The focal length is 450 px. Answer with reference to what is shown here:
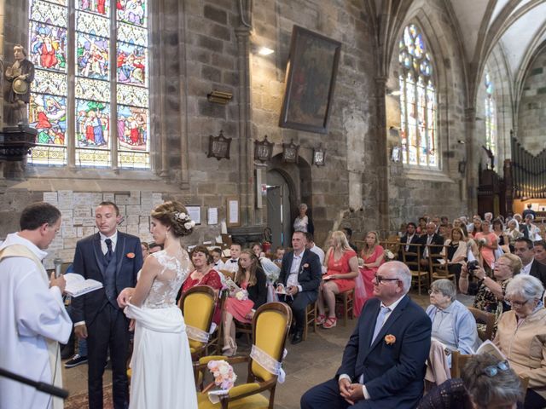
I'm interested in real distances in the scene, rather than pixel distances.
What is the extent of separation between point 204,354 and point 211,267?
1064 millimetres

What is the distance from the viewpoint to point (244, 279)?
18.0 feet

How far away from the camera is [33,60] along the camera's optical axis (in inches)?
272

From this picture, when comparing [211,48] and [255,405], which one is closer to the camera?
[255,405]

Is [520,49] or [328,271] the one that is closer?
[328,271]

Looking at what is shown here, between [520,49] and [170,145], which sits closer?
[170,145]

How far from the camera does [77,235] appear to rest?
22.8ft

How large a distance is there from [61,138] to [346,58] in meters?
7.64

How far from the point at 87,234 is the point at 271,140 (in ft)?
14.8

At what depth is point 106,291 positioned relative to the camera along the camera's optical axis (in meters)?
3.41

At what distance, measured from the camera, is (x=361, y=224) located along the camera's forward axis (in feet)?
40.0

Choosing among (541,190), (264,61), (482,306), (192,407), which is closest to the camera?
(192,407)

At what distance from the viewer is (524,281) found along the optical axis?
3.01 meters

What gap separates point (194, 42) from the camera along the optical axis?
27.6 feet

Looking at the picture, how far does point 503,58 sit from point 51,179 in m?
19.1

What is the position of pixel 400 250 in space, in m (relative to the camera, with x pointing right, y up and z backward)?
(2.60, -0.93, -9.24)

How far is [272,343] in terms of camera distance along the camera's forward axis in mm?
3100

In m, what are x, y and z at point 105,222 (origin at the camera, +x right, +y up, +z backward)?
(-1.27, -0.14, -3.42)

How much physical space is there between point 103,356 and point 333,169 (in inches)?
347

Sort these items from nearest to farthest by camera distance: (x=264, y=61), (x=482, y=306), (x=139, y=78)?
(x=482, y=306), (x=139, y=78), (x=264, y=61)

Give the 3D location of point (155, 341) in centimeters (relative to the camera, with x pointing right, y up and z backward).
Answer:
(-70, -82, -271)

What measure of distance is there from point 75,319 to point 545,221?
16.9 m

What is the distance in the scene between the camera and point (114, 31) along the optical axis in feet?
25.7
